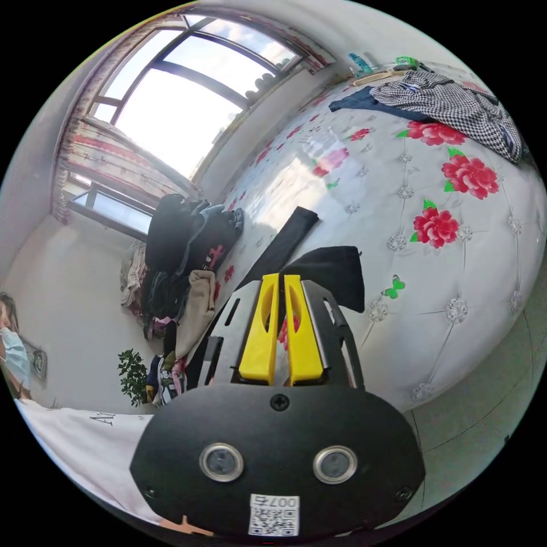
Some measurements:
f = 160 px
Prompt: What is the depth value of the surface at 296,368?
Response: Approximately 6.0 cm.

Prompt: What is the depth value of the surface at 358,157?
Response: Approximately 33.2 cm.

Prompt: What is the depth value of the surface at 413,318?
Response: Approximately 16.2 cm.

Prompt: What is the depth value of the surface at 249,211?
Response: Approximately 77.9 cm.

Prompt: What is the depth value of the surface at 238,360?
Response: Approximately 6.4 cm.

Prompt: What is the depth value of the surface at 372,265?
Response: Approximately 23.6 cm.

